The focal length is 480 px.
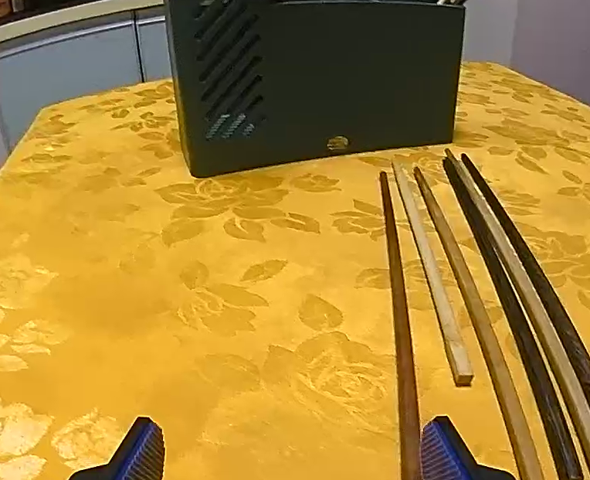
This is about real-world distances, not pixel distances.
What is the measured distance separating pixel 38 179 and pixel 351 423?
1.038ft

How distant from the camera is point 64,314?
0.684 ft

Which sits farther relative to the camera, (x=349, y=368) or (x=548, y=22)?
(x=548, y=22)

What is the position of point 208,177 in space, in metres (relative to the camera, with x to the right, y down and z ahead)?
(-0.060, -0.044, 0.325)

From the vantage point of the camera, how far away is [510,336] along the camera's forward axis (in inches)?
7.45

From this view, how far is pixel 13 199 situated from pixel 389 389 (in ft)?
1.002

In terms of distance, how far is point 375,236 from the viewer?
10.08 inches

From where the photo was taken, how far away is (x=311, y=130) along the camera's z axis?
33.1cm

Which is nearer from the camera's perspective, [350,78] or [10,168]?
[350,78]

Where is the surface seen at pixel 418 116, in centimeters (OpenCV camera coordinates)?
(9.4, -9.7, 35.1)

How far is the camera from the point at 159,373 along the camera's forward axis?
177 millimetres

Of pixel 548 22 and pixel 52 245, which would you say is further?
pixel 548 22

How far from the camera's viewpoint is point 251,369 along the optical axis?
17.9 centimetres

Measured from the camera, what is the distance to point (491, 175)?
0.324 metres

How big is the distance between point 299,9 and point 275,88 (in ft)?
0.183

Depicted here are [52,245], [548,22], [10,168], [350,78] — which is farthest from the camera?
[548,22]

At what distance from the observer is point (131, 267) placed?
23.8 centimetres

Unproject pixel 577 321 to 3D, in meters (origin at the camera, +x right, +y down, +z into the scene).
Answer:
(0.134, 0.034, 0.195)

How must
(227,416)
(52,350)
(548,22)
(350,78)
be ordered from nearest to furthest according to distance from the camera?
(227,416)
(52,350)
(350,78)
(548,22)

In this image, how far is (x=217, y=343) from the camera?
7.53 inches

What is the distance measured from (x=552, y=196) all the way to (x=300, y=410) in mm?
245

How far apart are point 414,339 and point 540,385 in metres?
0.056

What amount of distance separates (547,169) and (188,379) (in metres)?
0.313
